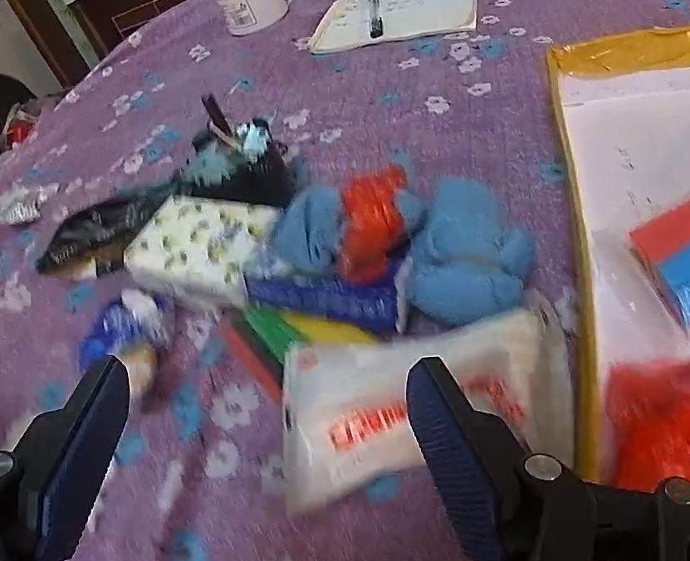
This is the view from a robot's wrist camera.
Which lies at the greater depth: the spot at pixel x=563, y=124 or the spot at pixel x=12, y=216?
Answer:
spot at pixel x=12, y=216
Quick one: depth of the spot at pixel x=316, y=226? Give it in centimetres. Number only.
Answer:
20.5
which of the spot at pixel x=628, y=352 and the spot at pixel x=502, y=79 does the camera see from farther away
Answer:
spot at pixel x=502, y=79
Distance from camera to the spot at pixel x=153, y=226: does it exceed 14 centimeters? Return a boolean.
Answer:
True
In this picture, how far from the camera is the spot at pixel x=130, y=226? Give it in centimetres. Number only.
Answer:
32.0
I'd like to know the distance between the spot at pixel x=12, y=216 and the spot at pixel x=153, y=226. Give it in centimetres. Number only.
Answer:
27.3
